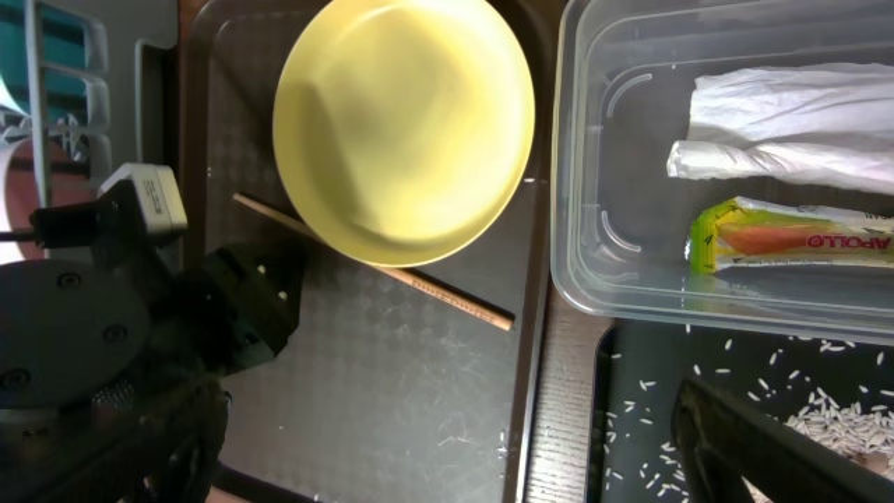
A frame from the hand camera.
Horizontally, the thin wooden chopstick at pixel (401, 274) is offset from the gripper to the left.
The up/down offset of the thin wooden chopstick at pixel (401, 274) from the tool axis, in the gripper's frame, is 0.078 m down.
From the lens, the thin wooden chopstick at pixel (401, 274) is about 0.320 m away.
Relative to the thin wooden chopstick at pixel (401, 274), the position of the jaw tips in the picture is lower.
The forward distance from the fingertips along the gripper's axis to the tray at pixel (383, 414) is 0.185 m.
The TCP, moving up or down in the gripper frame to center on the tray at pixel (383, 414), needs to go 0.182 m down.
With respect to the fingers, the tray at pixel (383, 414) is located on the left.
